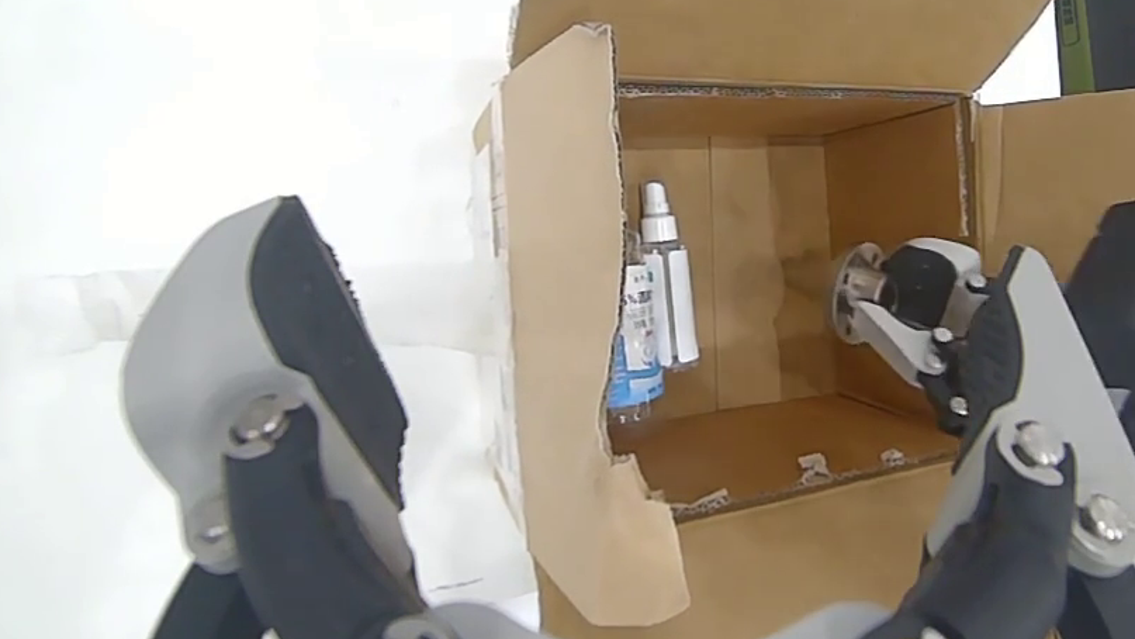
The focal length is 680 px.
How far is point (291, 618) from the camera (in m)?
0.067
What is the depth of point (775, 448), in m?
0.449
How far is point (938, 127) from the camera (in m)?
0.457
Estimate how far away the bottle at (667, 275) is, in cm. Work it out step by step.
Physical size ≈ 13.7 cm
Edge pixels: (652, 182), (683, 367)
Size in the image = √((683 − 652)² + (367 − 182)²) = 188 px
Depth = focal length × physical size ÷ size in the image = 680 × 13.7 ÷ 188 = 49.6 cm
